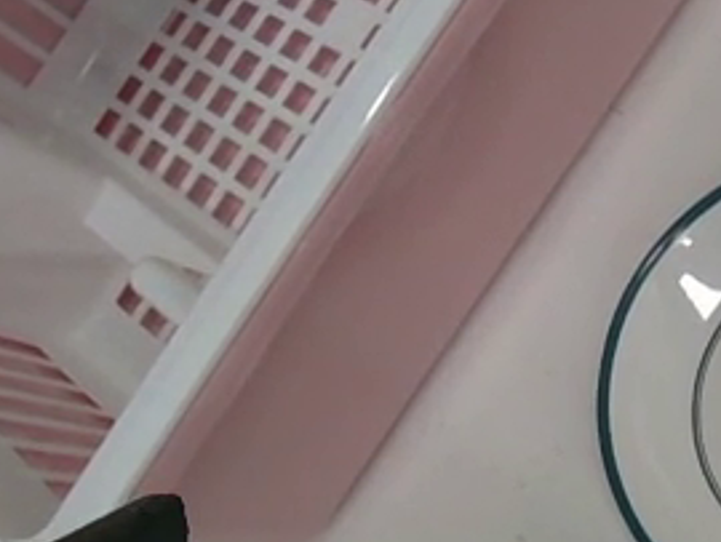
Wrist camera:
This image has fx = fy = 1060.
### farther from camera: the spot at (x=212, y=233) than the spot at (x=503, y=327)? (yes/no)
Yes

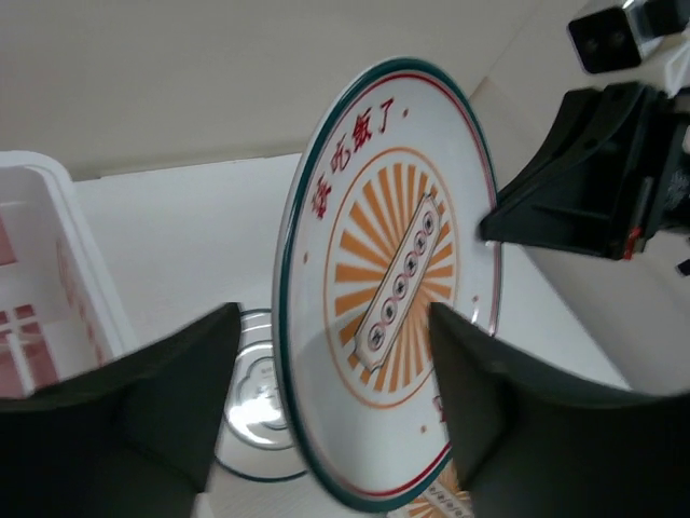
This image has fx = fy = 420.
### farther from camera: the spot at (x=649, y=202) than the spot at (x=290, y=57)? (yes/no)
No

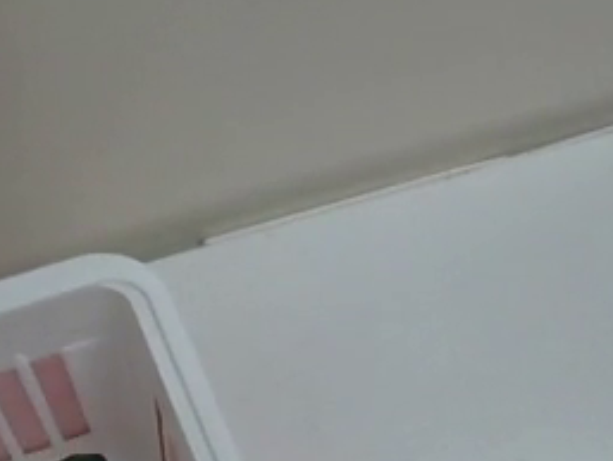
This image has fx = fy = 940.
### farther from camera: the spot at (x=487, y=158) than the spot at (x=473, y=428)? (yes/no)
Yes

